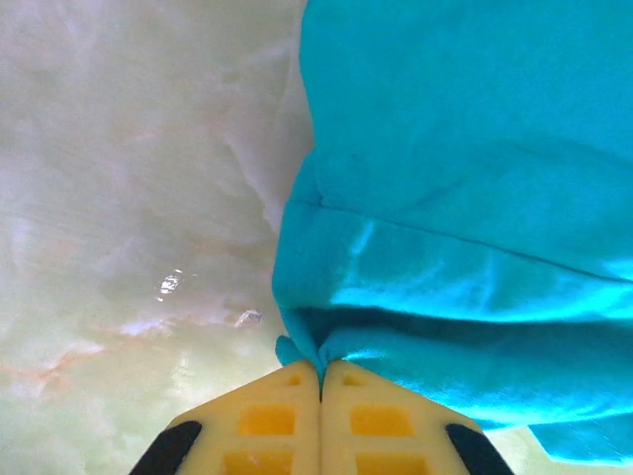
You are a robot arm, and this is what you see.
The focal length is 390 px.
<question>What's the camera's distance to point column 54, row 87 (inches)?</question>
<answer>4.3</answer>
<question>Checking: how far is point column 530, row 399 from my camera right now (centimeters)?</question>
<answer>11.8</answer>
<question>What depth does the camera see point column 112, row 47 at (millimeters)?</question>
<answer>106</answer>
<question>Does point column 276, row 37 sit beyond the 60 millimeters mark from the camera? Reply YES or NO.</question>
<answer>YES</answer>
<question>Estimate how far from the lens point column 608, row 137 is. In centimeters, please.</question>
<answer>11.6</answer>
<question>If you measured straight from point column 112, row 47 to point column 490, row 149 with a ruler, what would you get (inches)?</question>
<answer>4.4</answer>
